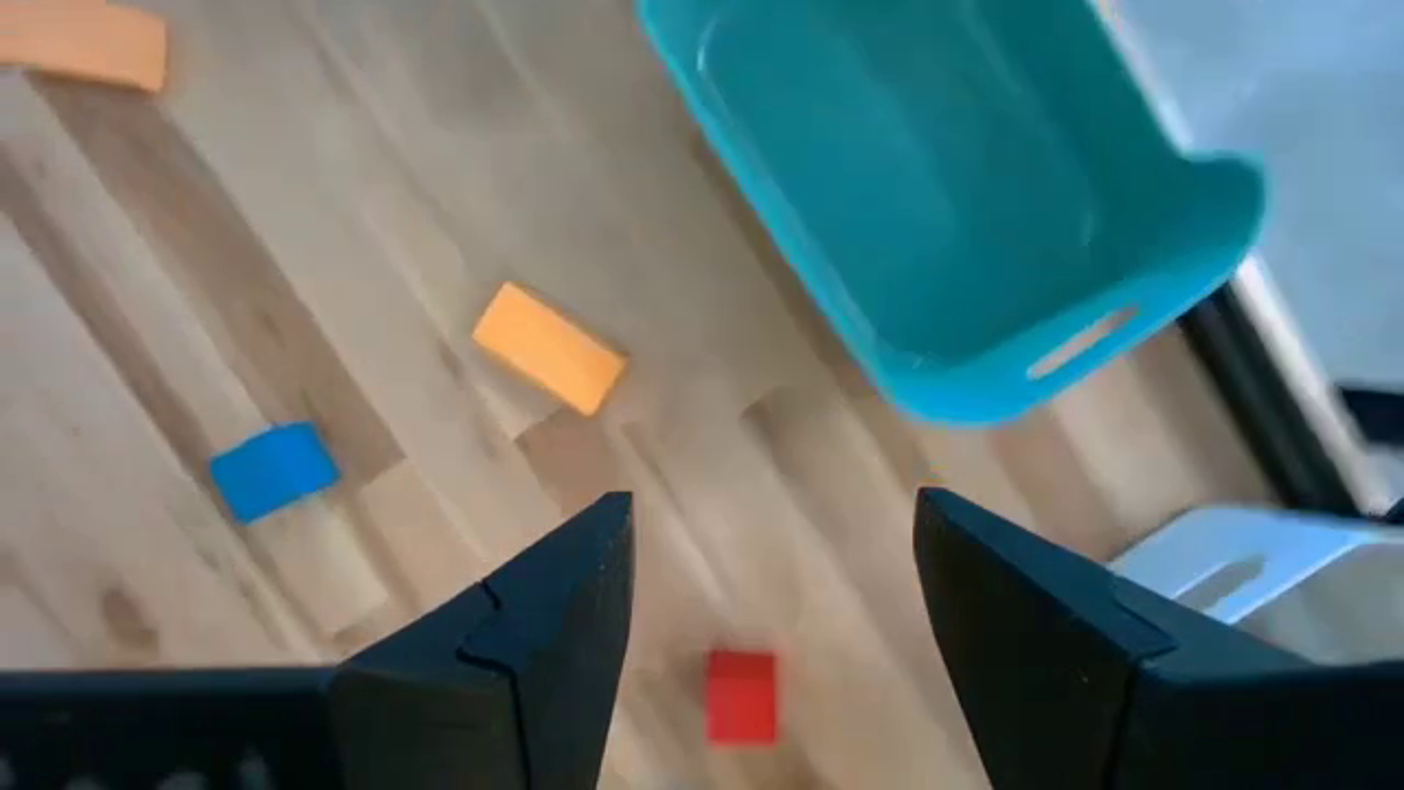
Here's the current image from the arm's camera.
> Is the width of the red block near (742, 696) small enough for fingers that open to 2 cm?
nope
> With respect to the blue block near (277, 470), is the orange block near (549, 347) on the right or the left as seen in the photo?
right
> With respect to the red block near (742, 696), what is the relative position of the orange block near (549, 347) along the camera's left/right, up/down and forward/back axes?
8.2 cm left, 14.8 cm up, 0.0 cm back
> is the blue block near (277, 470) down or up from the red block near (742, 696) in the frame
up
